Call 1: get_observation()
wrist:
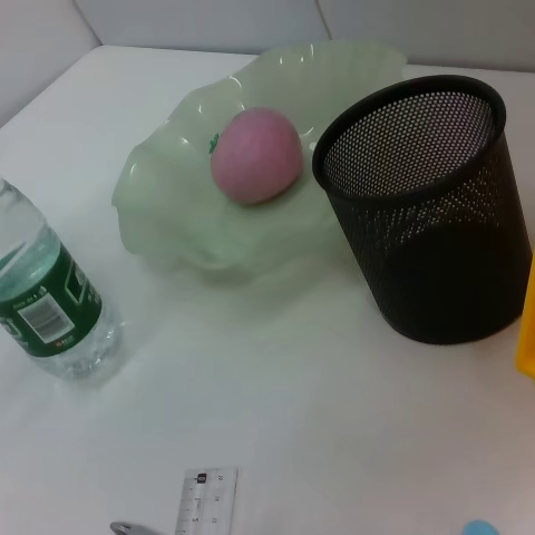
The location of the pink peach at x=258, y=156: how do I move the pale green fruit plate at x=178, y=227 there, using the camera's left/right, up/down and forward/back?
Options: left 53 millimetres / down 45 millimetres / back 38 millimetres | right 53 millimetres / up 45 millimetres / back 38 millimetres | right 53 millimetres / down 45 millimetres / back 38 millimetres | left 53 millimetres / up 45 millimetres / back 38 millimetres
right 53 millimetres / up 45 millimetres / back 38 millimetres
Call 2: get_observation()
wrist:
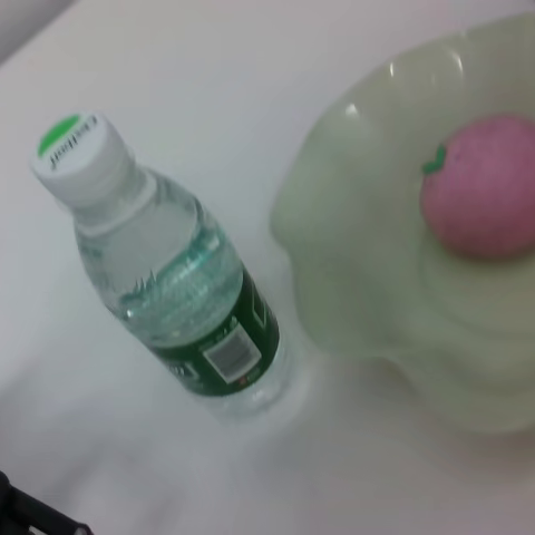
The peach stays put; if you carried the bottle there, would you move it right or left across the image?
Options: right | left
right
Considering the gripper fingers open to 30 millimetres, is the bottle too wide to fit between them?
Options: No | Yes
Yes
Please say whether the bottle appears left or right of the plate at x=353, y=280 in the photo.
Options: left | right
left
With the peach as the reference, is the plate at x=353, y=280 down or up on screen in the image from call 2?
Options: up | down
down
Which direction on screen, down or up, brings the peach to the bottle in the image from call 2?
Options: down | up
down
